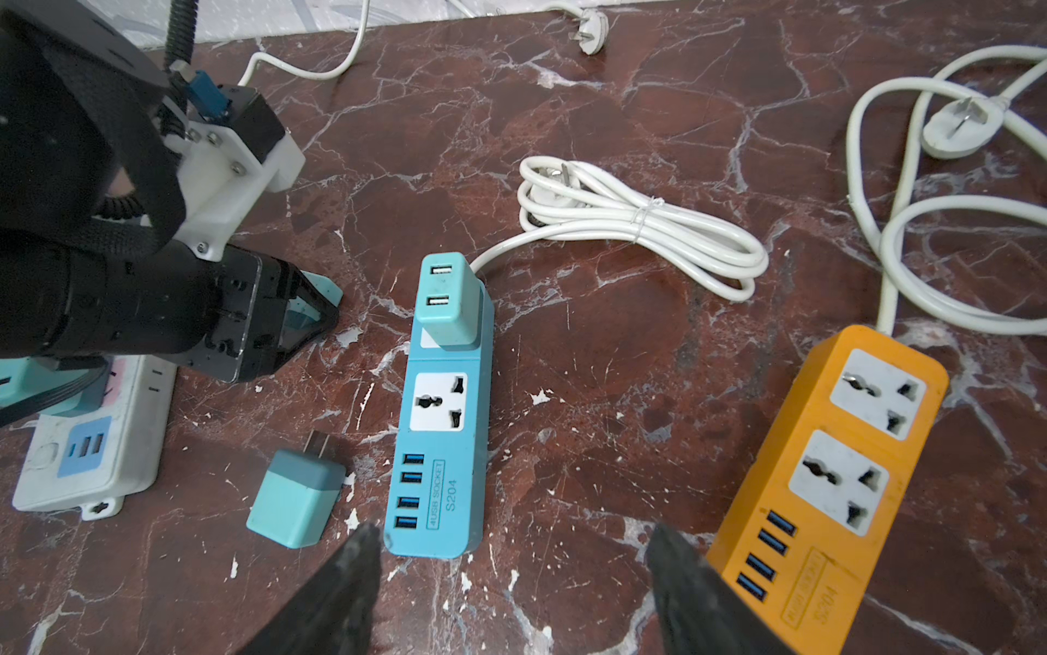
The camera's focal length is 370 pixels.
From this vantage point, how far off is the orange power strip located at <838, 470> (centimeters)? It's roughly 18.1 cm from the lens.
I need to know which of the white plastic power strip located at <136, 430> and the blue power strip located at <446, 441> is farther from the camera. Farther: the white plastic power strip
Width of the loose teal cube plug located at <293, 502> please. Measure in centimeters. I'd estimate 4.6 cm.
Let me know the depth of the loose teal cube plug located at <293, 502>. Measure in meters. It's about 0.223 m away.
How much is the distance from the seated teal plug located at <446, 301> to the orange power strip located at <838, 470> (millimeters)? Best guess: 213 mm.
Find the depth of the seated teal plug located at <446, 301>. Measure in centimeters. Its depth is about 20.0 cm.
